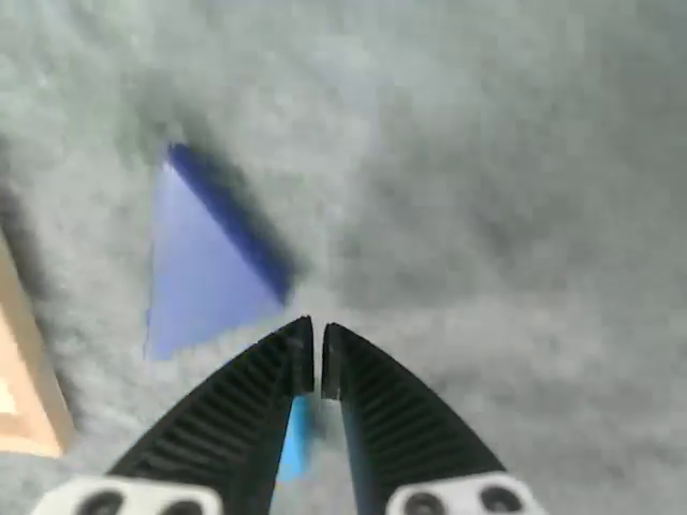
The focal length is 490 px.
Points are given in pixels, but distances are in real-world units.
How far is the point at (397,117) away from the point at (435,488)? No need to be exact. Approximately 69 millimetres.
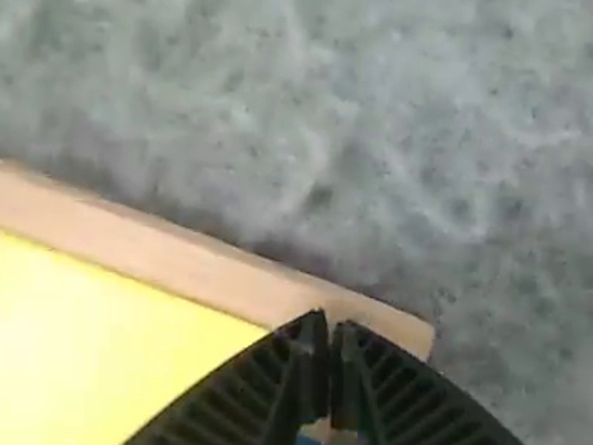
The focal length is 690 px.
How far is the point at (9,126) away from the point at (346,130)? No need to be exact. Approximately 64 millimetres.
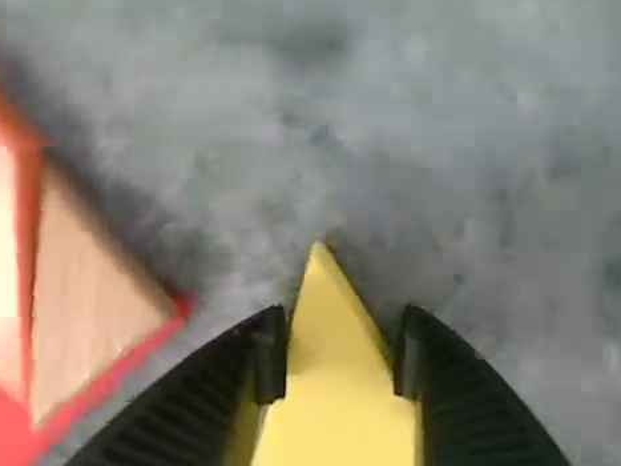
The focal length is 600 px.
How far is the point at (194,270) away from the point at (504,52)? No need to be exact. Approximately 69 millimetres.
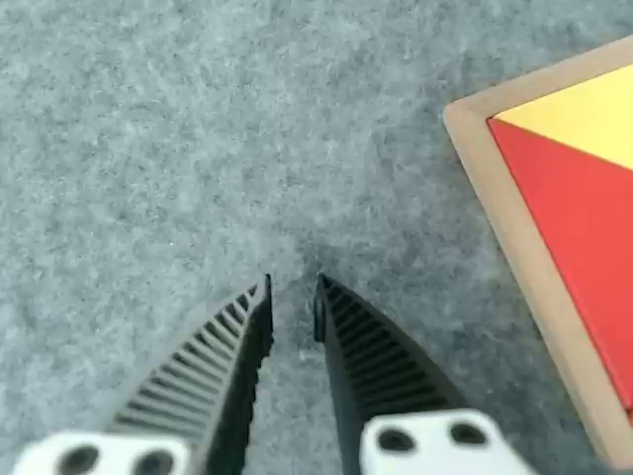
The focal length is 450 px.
How far is the point at (511,339) away from the point at (415,126)? No need to be exact. Approximately 79 millimetres.
